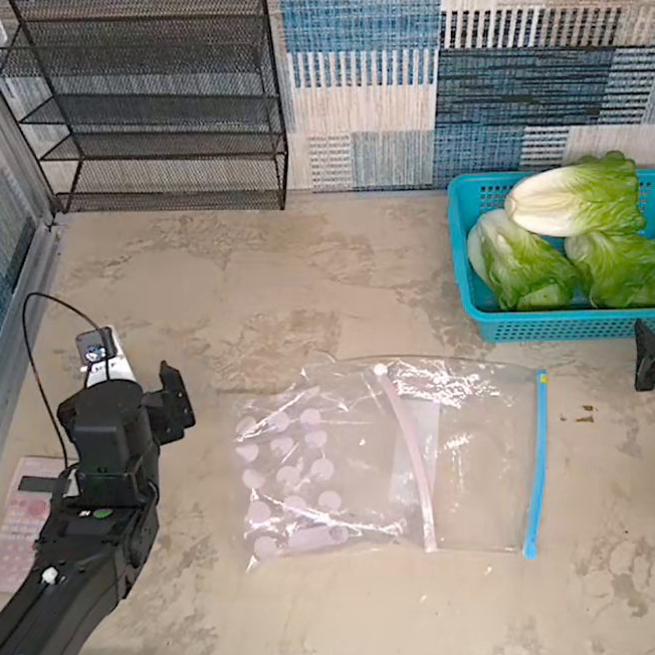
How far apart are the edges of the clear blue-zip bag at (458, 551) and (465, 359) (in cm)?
24.5
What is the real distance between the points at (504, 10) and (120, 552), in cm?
80.6
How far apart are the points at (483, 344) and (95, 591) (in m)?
0.61
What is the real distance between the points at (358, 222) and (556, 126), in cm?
34.2
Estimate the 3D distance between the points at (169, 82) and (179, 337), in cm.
36.9
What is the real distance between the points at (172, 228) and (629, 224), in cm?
68.3
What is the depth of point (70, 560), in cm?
58.2
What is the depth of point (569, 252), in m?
1.09
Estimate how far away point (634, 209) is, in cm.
103.7
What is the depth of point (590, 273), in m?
1.03
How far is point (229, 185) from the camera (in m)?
1.24
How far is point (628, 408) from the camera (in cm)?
98.4
